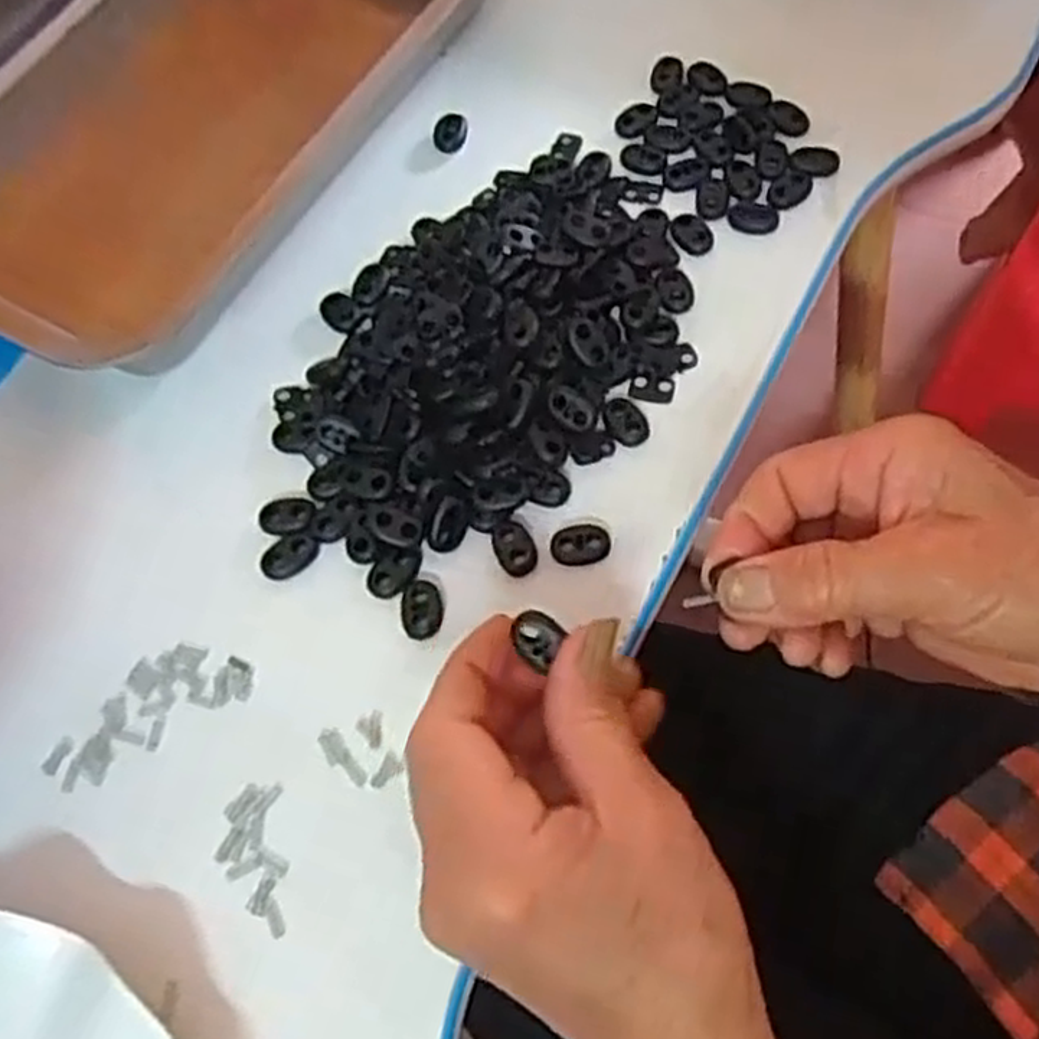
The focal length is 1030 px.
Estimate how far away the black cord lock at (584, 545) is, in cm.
37.7
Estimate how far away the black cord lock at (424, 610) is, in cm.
36.9
